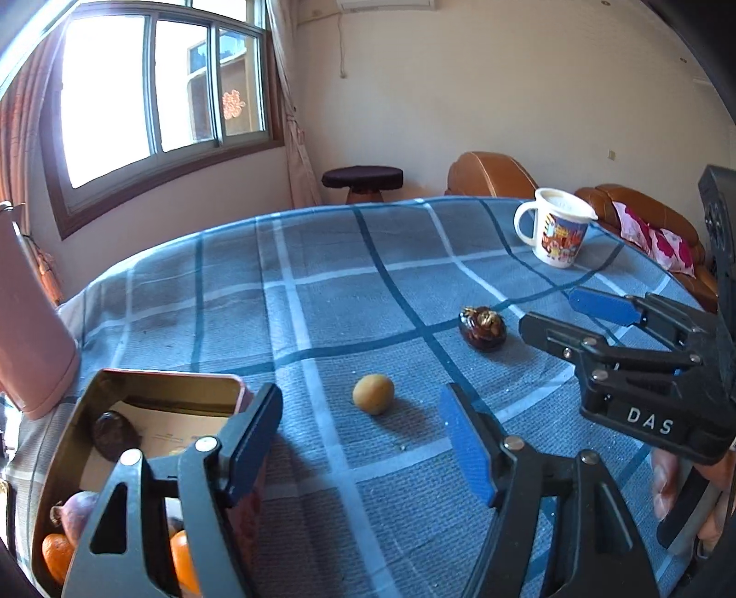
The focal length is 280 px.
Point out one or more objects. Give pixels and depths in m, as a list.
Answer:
- blue checked desk (321, 275): 0.302 m

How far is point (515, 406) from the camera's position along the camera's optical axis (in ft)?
0.575

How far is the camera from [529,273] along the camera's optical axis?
32.7 centimetres

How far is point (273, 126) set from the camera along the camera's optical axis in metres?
1.767

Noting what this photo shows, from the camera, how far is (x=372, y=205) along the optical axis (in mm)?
364

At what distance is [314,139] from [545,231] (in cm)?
238.1

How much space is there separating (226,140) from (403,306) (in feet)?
5.840

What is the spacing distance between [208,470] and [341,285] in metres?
0.244

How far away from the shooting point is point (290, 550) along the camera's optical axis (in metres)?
0.108

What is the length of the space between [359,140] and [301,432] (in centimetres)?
246.6

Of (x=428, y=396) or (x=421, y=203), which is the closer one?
(x=428, y=396)

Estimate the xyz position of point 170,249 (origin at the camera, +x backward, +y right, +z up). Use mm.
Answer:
(-298, -245, 85)

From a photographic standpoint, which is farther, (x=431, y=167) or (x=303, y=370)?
(x=431, y=167)

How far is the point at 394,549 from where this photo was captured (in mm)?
108

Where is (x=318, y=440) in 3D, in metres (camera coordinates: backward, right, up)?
(-0.163, -0.026, -0.079)

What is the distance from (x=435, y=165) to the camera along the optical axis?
2.079m

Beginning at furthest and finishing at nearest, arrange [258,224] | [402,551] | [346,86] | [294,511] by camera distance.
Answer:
1. [346,86]
2. [258,224]
3. [294,511]
4. [402,551]

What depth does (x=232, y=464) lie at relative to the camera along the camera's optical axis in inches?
2.68
